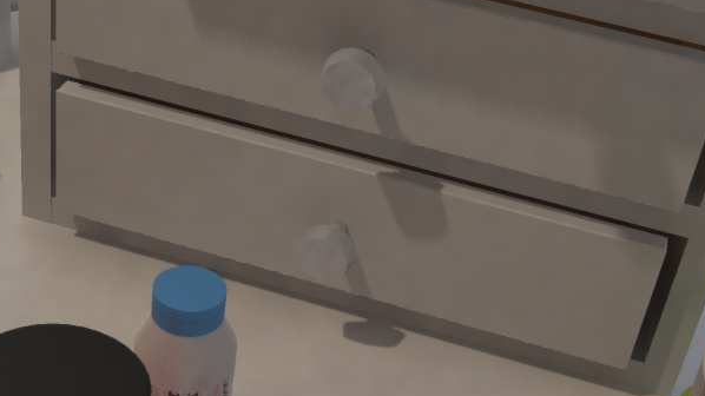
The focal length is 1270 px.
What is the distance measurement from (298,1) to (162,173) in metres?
0.12

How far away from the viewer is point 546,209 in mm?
593

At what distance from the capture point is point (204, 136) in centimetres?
61.4

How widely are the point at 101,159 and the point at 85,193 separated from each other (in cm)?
2.5

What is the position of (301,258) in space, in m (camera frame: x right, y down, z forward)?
(-0.024, 0.029, 0.601)

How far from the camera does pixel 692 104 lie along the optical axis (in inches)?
21.22

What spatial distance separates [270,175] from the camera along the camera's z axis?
24.24 inches

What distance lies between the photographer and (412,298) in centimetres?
63.1

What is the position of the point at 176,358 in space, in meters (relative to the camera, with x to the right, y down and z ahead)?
(-0.071, 0.065, 0.506)

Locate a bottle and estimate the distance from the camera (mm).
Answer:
(189, 371), 507 mm

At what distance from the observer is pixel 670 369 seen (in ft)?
2.05

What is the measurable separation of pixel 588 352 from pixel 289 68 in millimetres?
200

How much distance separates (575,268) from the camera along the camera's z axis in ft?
1.96

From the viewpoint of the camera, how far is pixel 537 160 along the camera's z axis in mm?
572
